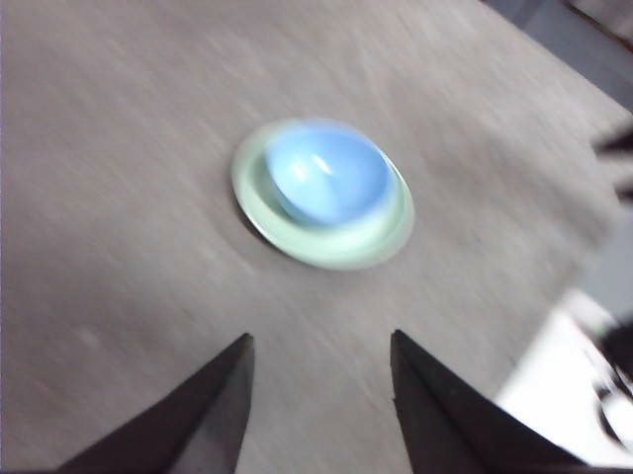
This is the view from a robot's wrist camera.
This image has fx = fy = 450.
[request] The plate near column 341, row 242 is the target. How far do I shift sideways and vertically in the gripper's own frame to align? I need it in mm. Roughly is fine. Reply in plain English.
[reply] The sideways and vertical offset from the gripper's axis to the plate near column 341, row 242 is 18 mm to the right and 105 mm down.
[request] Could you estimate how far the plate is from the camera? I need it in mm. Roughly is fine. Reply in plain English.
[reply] Along the camera's viewing axis, the plate is 490 mm out.
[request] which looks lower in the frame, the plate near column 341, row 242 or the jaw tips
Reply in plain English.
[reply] The jaw tips are lower in the frame.
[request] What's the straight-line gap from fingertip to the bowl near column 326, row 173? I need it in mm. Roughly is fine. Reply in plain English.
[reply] Distance from the fingertips to the bowl: 420 mm.
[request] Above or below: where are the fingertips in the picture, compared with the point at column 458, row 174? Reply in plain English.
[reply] The fingertips appear below the point at column 458, row 174 in the picture.
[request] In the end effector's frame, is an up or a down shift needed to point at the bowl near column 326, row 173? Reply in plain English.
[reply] For pointing at the bowl near column 326, row 173, the required vertical shift in the tool frame is down.
